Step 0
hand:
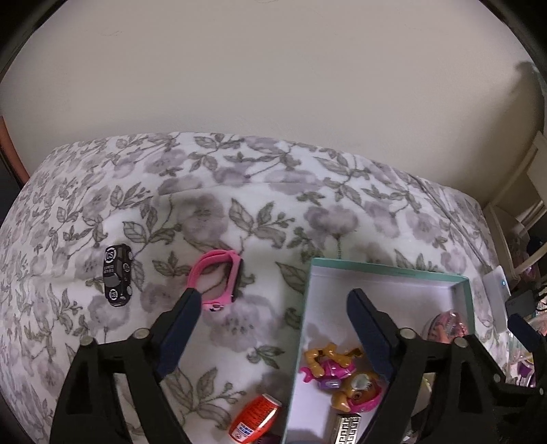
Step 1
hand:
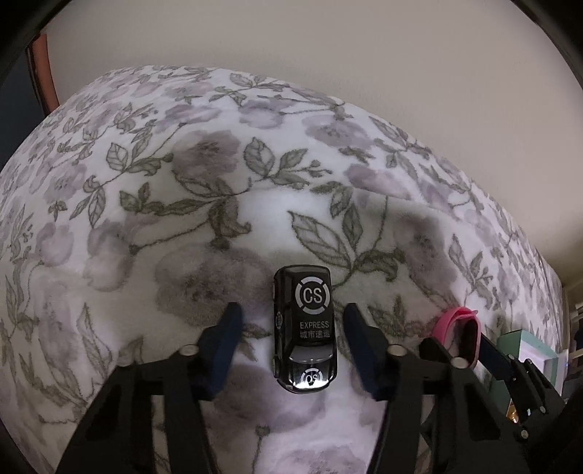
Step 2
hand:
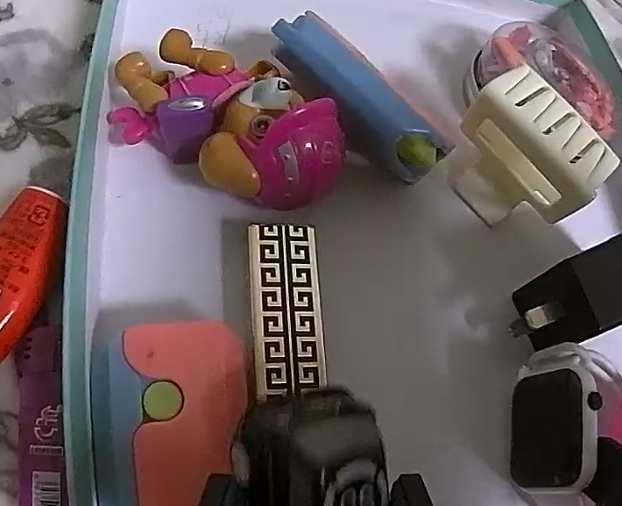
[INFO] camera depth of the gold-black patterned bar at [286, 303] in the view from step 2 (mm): 152
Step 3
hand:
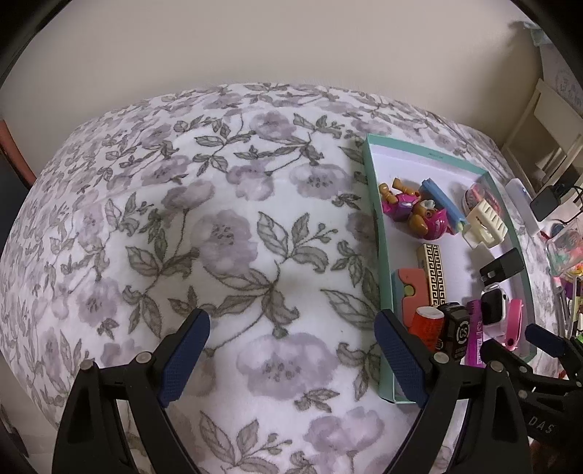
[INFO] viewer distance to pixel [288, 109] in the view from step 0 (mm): 309
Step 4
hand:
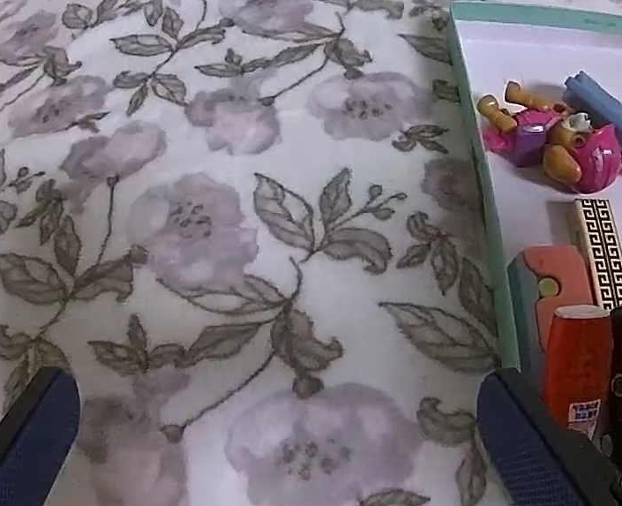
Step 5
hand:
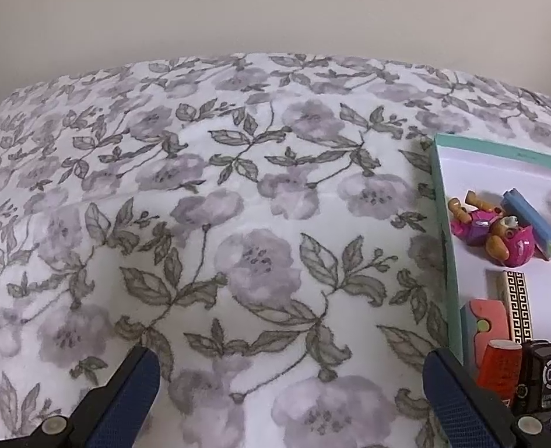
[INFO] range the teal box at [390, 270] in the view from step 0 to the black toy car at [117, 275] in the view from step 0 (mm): 290
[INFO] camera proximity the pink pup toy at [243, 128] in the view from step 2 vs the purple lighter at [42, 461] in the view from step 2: purple lighter
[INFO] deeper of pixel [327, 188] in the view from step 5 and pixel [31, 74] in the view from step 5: pixel [31, 74] in the view from step 5
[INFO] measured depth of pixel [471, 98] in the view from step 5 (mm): 427
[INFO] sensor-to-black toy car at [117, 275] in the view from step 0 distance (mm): 176
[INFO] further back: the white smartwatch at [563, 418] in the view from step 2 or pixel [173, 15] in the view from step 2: pixel [173, 15] in the view from step 2
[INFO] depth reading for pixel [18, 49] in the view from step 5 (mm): 590
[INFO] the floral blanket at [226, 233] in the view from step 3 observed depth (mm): 217
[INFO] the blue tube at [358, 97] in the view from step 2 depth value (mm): 168
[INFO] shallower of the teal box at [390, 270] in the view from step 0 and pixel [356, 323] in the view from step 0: pixel [356, 323] in the view from step 0
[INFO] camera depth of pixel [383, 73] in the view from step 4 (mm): 330
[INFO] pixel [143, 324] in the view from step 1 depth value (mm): 108
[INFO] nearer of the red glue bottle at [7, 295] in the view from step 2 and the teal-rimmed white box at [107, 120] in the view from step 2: red glue bottle
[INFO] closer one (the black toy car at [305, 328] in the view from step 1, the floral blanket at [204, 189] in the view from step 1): black toy car
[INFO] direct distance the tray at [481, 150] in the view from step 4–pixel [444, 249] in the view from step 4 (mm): 52
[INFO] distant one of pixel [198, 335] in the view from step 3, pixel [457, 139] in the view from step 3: pixel [457, 139] in the view from step 3
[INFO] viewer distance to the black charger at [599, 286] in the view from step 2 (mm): 153
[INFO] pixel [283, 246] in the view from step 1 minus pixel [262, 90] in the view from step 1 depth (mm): -88
